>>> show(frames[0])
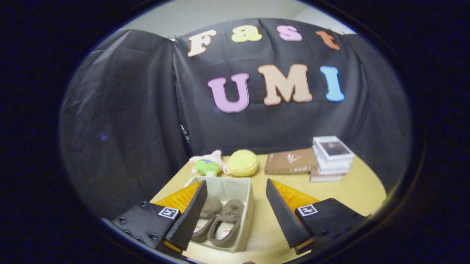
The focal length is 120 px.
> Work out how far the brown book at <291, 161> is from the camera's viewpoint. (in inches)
I'd estimate 21.7 inches.
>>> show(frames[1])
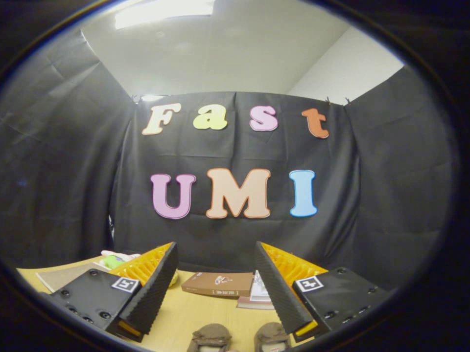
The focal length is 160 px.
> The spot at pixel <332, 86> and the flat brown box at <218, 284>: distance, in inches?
Just about 86.4 inches.
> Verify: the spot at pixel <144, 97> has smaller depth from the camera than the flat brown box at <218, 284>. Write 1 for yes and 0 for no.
0
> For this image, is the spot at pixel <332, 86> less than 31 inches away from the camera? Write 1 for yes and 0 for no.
0
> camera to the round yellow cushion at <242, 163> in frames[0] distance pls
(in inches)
I'd say 22.0 inches.
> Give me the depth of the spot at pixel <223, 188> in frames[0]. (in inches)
14.5 inches, roughly.
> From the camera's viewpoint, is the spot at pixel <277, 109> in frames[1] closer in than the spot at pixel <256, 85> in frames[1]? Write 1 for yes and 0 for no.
1
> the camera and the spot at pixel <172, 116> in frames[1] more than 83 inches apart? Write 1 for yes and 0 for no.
0
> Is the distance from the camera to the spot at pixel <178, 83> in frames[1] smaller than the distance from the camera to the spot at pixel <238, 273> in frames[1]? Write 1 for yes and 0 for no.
0
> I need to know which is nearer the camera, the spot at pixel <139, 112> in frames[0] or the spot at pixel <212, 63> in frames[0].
Closer: the spot at pixel <139, 112> in frames[0]
